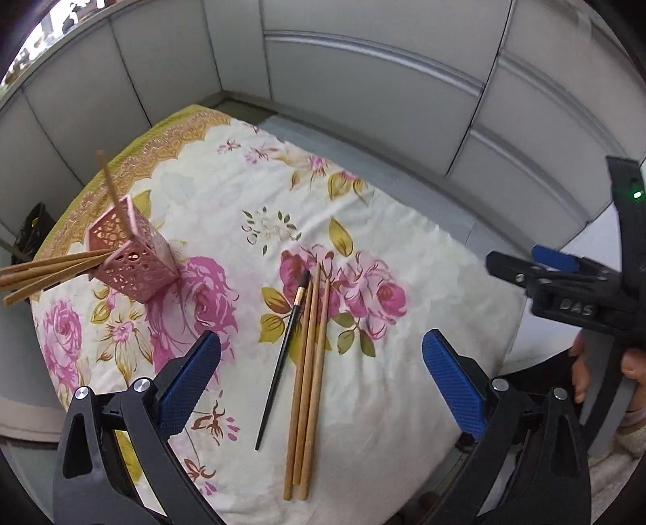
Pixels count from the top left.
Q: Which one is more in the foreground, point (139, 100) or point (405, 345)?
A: point (405, 345)
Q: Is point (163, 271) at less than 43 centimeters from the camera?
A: yes
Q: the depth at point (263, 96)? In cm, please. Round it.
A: 86 centimeters
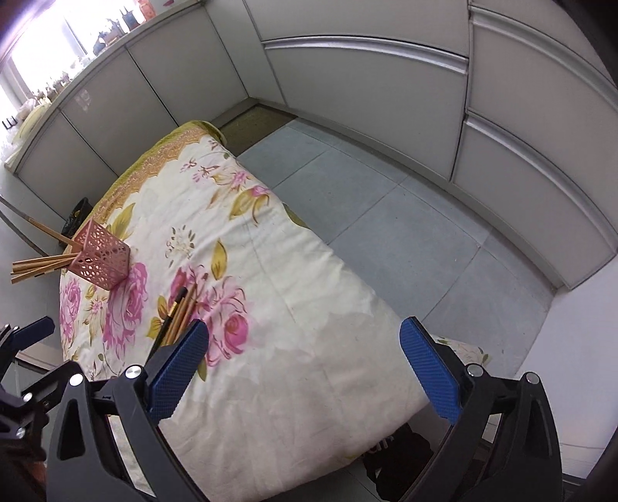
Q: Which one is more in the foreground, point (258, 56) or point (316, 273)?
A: point (316, 273)
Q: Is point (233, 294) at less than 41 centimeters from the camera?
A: yes
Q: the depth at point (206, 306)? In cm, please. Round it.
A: 25 centimeters
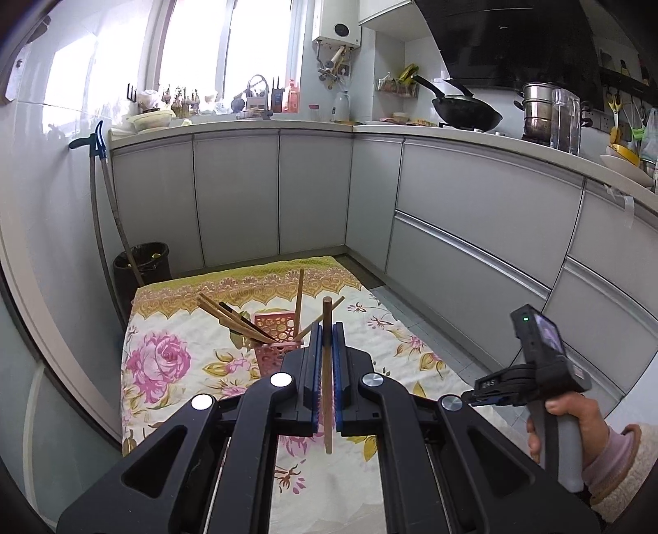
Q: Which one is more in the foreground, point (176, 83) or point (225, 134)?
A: point (225, 134)
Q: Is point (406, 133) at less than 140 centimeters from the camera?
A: yes
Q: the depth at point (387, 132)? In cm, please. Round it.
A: 97 centimeters
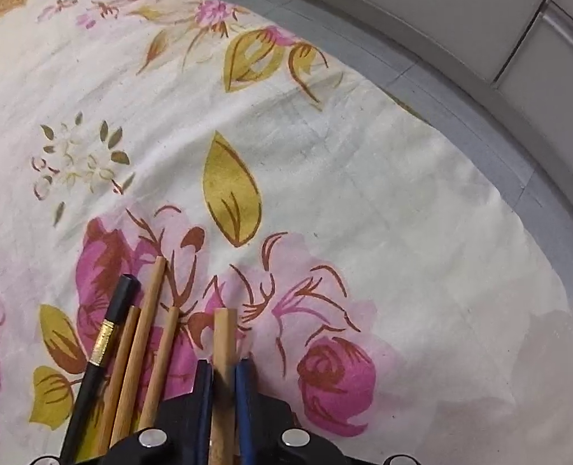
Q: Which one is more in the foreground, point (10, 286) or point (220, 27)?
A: point (10, 286)
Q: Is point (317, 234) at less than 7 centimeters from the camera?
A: no
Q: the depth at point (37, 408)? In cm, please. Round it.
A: 12 centimeters
